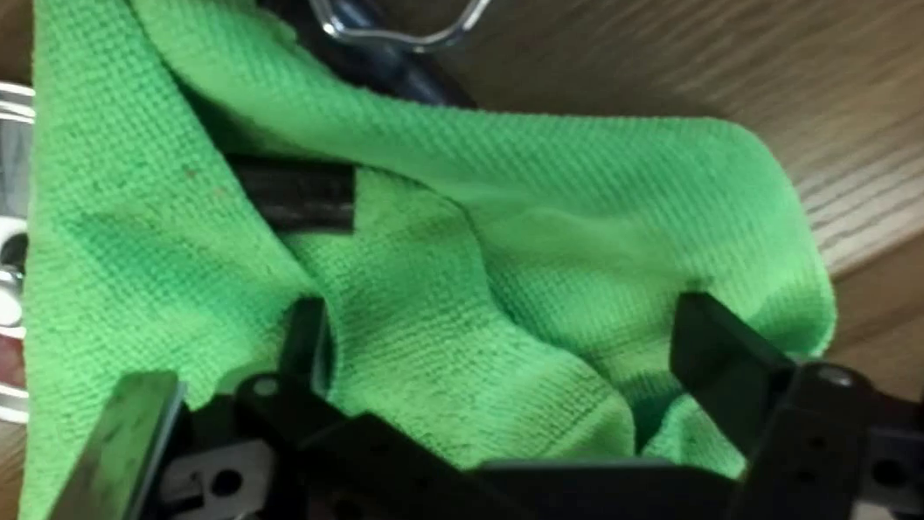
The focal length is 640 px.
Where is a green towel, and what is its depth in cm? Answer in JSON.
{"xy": [545, 223], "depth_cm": 14.4}
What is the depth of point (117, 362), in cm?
14.4
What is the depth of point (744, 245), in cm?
14.2
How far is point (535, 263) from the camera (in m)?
0.152
